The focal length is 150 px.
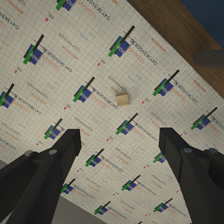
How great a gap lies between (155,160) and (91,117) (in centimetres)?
23.8

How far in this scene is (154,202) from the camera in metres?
0.531

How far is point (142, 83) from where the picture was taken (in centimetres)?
39.5

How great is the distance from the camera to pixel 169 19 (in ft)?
2.816

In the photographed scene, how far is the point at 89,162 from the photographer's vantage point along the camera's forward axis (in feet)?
1.596

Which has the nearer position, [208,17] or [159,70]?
[159,70]

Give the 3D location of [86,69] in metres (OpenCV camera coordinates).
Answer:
(-0.064, -0.108, 0.390)

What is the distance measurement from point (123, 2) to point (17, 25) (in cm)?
25.4

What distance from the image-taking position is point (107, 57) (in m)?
0.377

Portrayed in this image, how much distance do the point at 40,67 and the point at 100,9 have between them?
200 mm

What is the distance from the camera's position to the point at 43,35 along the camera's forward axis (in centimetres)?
36.8

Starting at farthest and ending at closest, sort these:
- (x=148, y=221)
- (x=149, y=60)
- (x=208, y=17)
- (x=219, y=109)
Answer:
(x=208, y=17) → (x=148, y=221) → (x=219, y=109) → (x=149, y=60)

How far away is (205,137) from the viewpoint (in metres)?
0.438

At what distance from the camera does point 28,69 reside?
39.7 cm

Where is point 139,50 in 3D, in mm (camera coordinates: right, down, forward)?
(68, -149, 369)

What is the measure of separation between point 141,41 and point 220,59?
0.519 metres

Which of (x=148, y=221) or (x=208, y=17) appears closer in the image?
(x=148, y=221)
